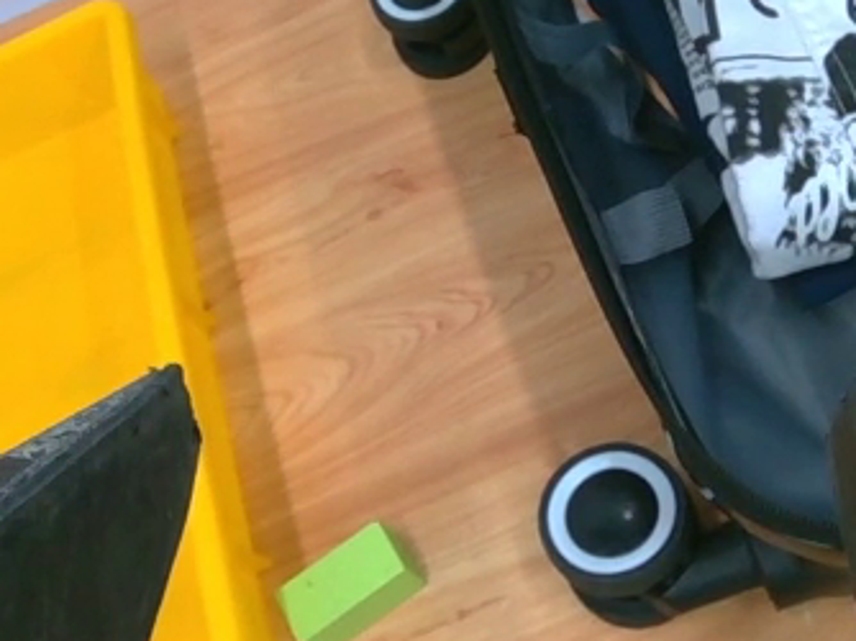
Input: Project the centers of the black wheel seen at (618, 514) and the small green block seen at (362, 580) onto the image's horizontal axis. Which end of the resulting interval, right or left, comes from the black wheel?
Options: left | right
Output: right
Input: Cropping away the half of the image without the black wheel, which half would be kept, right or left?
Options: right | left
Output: right
